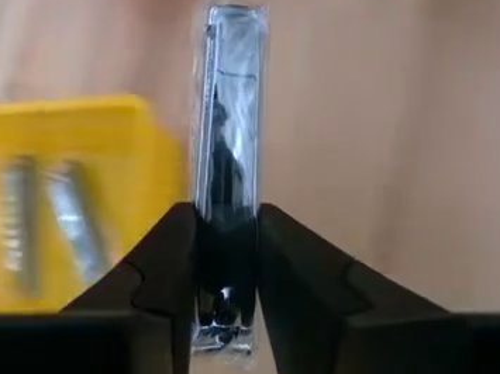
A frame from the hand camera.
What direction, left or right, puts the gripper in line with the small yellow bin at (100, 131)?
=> left
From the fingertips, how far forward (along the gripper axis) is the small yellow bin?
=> 10.7 cm
